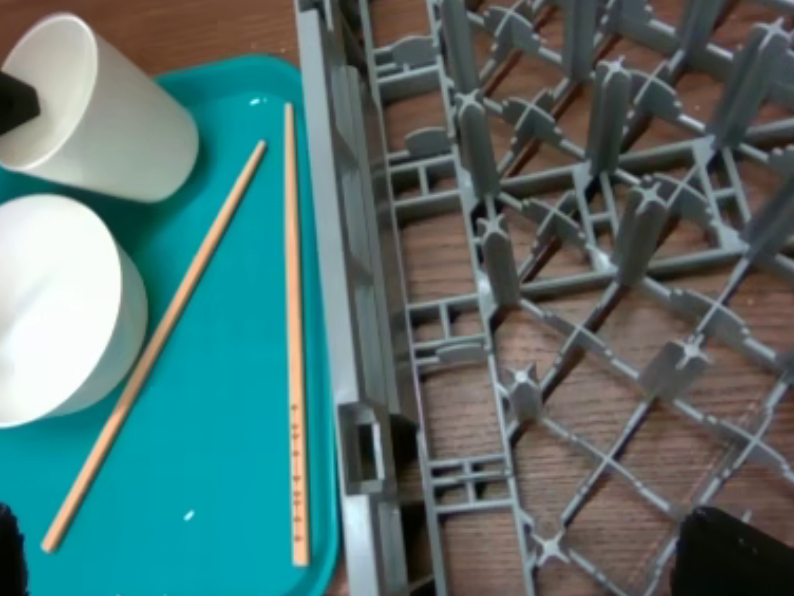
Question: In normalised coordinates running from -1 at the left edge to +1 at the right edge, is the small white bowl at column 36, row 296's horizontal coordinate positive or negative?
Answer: negative

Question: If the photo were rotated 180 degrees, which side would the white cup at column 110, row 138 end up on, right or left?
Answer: right

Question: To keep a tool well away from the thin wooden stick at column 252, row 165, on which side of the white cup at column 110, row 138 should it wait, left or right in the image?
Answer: left

